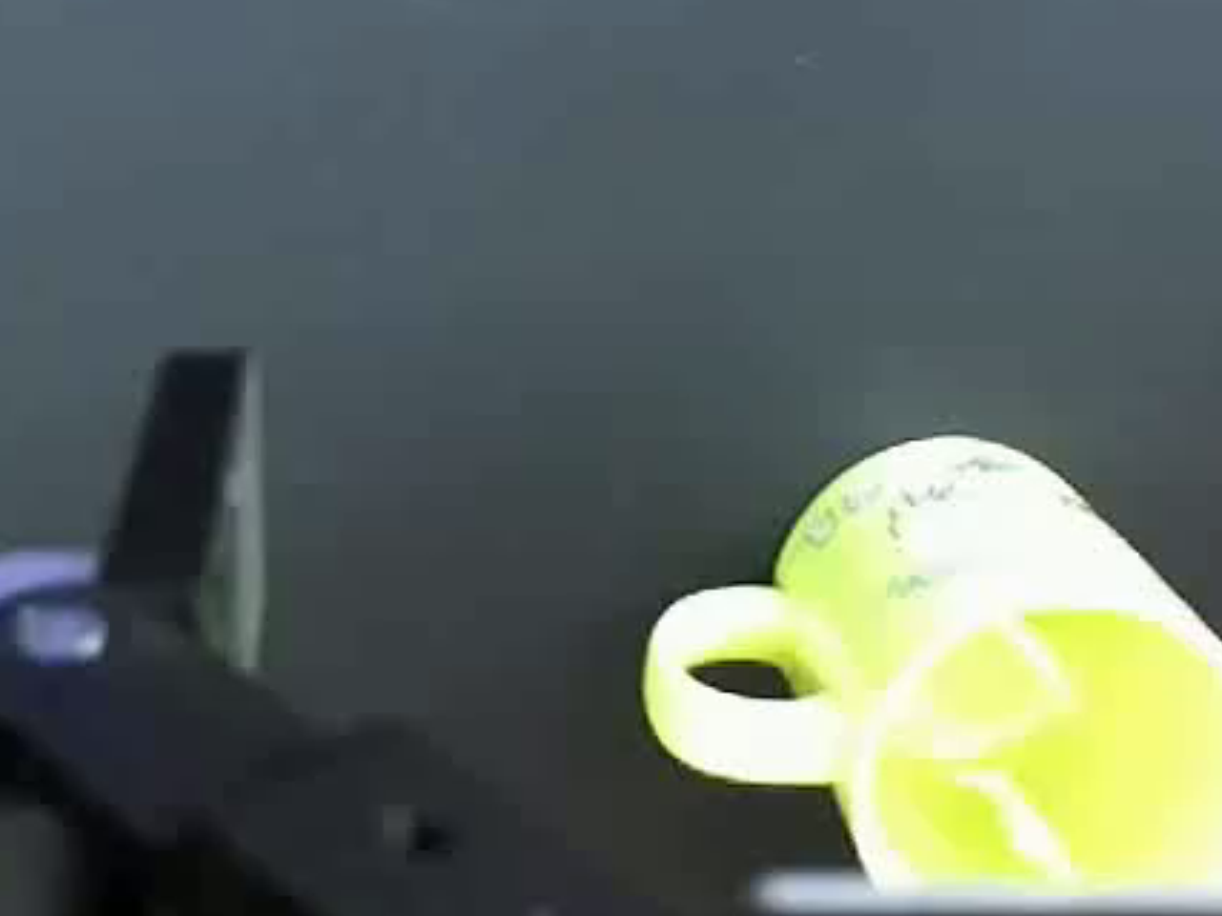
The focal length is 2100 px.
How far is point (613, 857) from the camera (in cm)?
53.2
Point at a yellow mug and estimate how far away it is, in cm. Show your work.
Location: (1020, 719)
Endpoints: (855, 842), (1141, 557)
Size in pixels = sqrt((1141 - 855)**2 + (842 - 557)**2) = 404 px
Physical size ~ 8.3 cm
Depth = focal length * physical size / size in pixels = 2100 * 8.3 / 404 = 43.1 cm
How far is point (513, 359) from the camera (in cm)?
50.2
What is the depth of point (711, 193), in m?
0.49
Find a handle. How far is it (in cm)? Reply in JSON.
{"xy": [754, 739], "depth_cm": 44.2}
